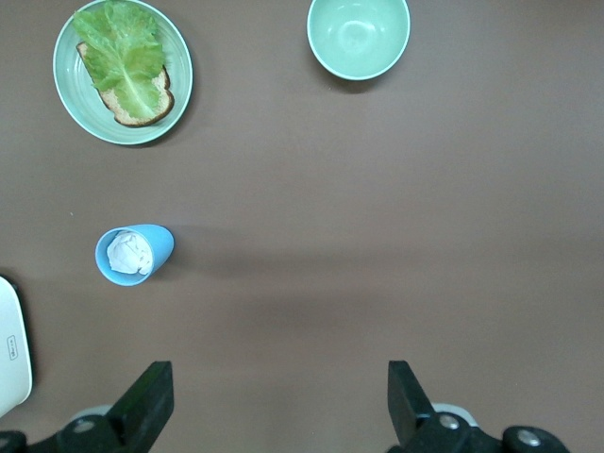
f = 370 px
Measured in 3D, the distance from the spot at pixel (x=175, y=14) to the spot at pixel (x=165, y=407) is 55.4 centimetres.
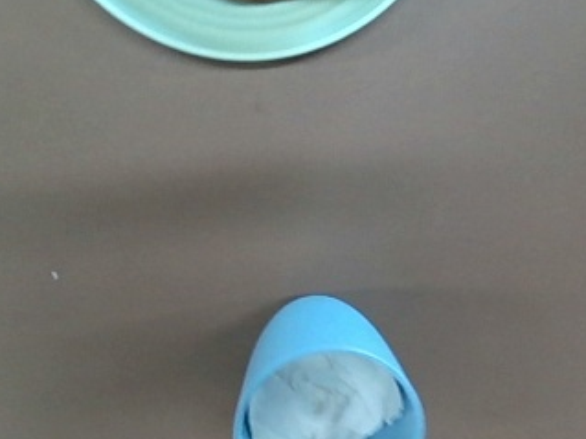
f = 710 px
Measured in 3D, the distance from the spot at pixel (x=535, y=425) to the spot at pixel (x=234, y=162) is 23.0 centimetres.
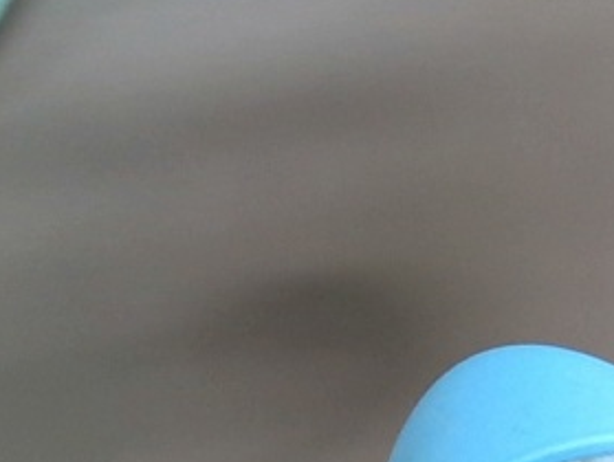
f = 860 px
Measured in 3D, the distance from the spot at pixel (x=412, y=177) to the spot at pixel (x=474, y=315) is 6.5 centimetres.
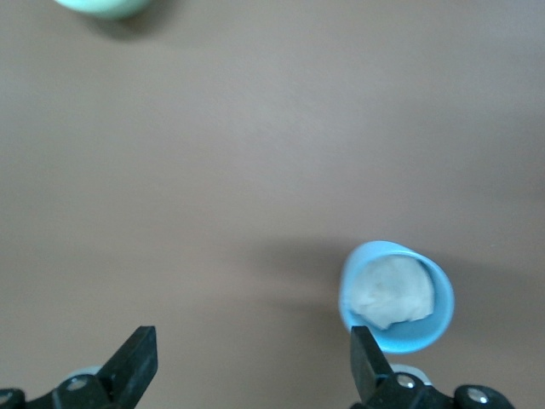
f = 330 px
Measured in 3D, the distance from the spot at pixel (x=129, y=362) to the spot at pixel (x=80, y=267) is 32.2 centimetres.
